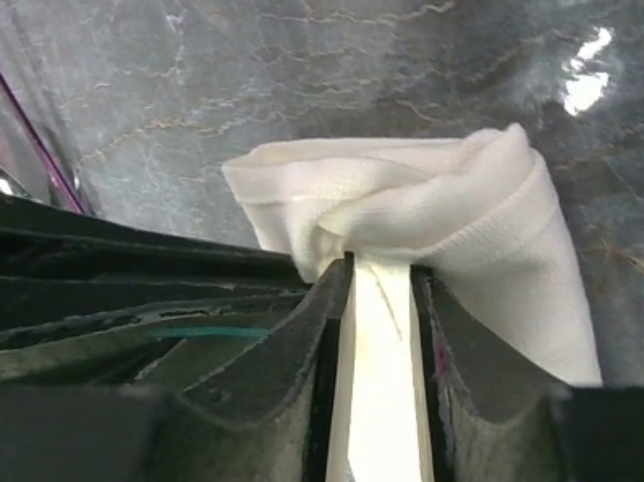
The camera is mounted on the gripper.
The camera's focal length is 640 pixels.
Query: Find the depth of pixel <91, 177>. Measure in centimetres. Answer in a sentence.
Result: Looking through the camera, pixel <91, 177> is about 27.5 cm away.
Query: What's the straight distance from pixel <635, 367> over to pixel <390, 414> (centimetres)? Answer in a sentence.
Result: The distance from pixel <635, 367> to pixel <390, 414> is 6.8 cm.
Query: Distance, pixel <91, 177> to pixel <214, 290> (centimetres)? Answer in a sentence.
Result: Between pixel <91, 177> and pixel <214, 290>, the distance is 15.8 cm.
